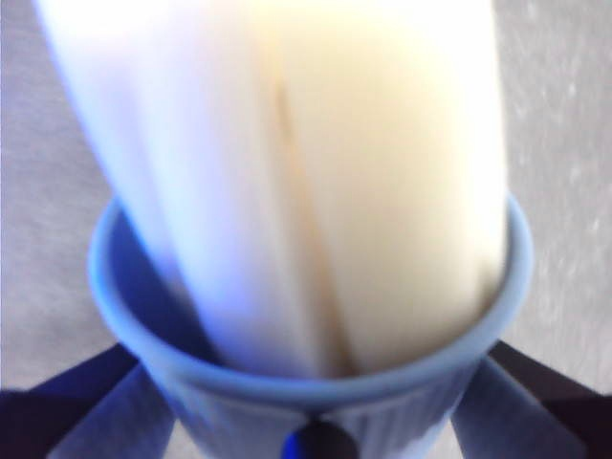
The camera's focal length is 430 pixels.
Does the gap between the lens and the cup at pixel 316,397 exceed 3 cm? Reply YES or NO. YES.
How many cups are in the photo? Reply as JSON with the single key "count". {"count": 1}
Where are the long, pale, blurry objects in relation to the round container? The long pale objects are in the round container, sticking out of its top.
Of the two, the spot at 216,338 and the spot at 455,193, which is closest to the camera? The spot at 216,338.
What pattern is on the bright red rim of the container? The container's rim is not red but plain blue.
